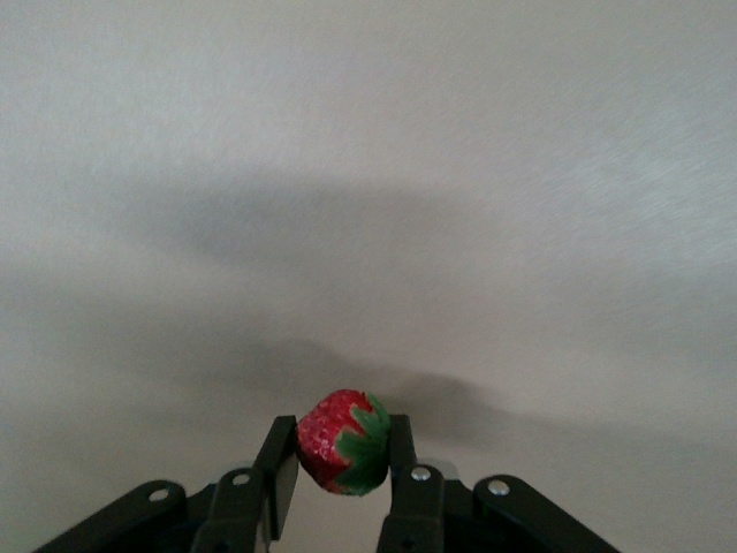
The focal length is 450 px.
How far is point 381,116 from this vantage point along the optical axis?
0.18 metres

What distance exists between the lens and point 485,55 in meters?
0.17

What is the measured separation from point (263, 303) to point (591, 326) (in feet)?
0.45

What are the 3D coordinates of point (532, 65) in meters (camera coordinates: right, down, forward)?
(0.059, -0.078, 0.163)

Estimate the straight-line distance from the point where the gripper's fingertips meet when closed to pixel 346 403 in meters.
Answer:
0.03

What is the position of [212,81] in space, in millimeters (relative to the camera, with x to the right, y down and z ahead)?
(-67, -84, 188)

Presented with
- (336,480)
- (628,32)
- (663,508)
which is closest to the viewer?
(336,480)

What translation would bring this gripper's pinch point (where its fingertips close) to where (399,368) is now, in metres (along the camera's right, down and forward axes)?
(0.023, -0.021, 0.027)

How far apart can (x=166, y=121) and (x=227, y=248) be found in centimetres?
6.2

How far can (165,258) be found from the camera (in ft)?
0.67

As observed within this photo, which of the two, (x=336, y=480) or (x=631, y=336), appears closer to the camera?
(x=336, y=480)

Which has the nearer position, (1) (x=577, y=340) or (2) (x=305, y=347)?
(1) (x=577, y=340)

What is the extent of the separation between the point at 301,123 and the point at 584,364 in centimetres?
14.9

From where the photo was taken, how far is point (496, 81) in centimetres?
16.6

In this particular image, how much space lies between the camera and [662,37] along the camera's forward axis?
0.15 meters

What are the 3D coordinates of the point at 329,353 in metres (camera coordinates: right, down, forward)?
(-0.018, 0.033, 0.196)

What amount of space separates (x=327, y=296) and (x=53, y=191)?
0.476ft

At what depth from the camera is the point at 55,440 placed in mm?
236

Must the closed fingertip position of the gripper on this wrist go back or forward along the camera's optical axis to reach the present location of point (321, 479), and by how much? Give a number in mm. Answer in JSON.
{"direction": "back", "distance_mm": 27}

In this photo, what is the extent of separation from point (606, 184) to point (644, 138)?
0.065 ft

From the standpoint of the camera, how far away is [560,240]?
17.0cm

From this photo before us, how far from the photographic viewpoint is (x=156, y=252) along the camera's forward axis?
20.6 cm

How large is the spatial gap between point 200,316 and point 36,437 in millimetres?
128

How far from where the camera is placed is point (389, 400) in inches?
7.60

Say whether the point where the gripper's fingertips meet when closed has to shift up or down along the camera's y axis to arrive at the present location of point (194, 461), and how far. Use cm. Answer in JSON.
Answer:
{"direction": "down", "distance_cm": 3.1}

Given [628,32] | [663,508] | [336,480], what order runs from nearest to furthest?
[336,480] → [628,32] → [663,508]
